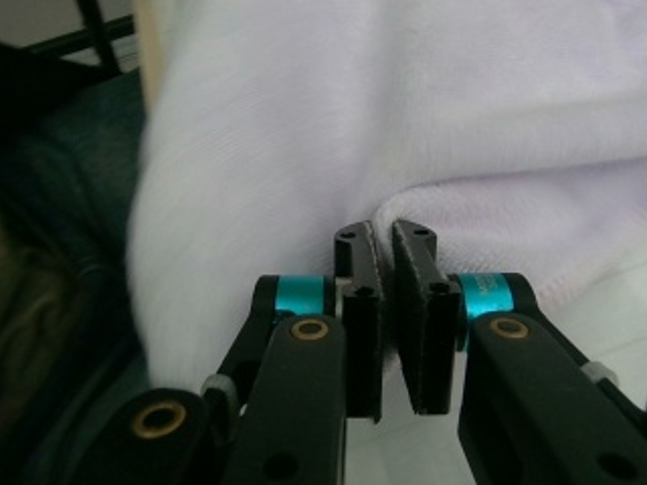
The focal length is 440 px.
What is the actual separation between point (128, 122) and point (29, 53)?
7.3 centimetres

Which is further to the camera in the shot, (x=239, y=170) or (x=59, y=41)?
(x=59, y=41)

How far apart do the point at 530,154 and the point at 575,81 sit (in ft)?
0.143

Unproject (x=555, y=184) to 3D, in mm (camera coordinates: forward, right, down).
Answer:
(166, 89, -22)

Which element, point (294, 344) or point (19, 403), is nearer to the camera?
point (294, 344)

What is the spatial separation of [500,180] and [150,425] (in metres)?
0.146

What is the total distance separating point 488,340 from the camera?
69 mm

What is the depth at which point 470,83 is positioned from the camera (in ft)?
0.564

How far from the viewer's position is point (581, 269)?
15.2cm

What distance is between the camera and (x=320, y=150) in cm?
16.1

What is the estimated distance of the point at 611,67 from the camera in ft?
0.579

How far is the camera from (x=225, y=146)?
0.161 metres

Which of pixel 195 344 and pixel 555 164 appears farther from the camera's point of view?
pixel 555 164

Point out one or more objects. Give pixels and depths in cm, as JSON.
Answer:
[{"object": "towel", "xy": [514, 122], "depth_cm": 16.3}]

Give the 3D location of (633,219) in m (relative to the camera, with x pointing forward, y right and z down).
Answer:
(0.163, 0.118, -0.009)

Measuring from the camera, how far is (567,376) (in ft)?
0.196

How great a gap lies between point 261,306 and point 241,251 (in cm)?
5.7

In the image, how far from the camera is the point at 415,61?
0.172 meters
